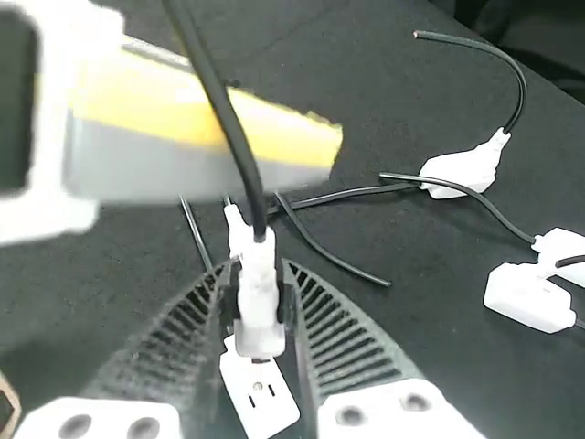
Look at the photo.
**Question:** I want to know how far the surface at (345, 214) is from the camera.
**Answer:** Estimated at 30.8 cm.

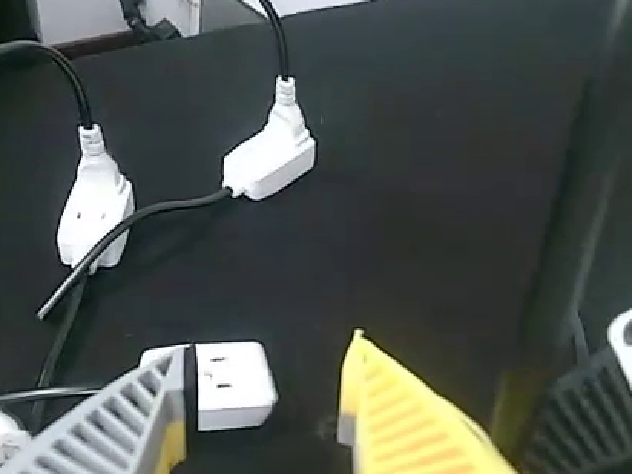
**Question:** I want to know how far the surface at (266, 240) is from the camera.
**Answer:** Estimated at 35.9 cm.

